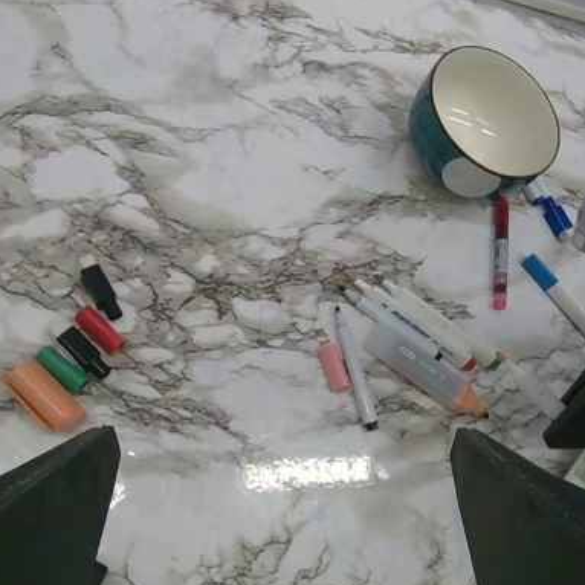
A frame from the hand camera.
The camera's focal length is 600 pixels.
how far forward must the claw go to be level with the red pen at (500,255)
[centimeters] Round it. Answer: 29 cm
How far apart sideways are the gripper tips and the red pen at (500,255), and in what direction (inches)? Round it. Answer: 6 in to the right
